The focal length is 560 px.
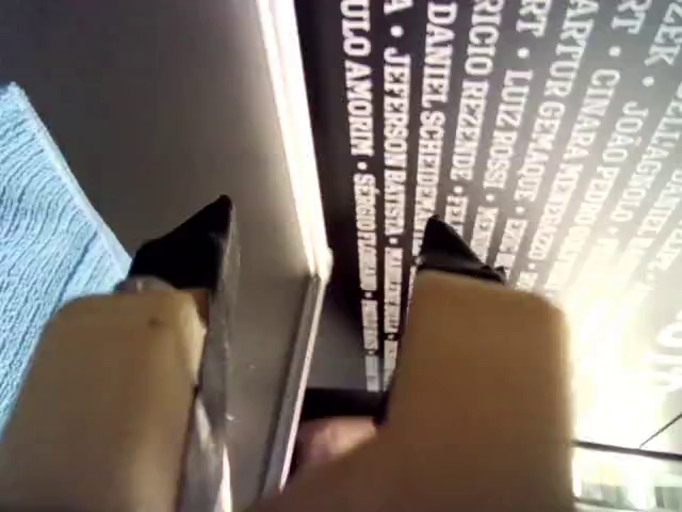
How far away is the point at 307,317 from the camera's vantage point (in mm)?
807

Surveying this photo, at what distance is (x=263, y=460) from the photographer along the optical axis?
0.717 metres
